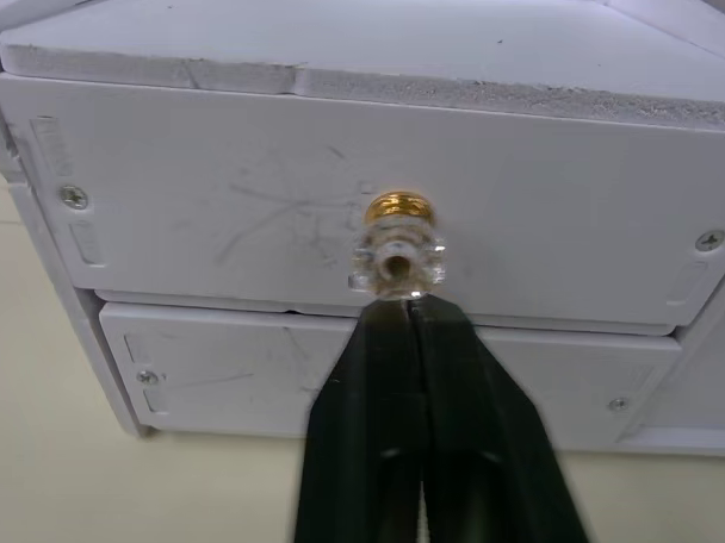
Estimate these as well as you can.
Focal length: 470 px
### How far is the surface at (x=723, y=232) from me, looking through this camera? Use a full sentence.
From the lens, the surface at (x=723, y=232) is about 9.8 centimetres away.

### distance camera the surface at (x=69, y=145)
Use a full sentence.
Relative to the camera, the surface at (x=69, y=145) sits at a depth of 9.0 centimetres.

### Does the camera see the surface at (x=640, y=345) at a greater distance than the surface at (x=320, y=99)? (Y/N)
Y.

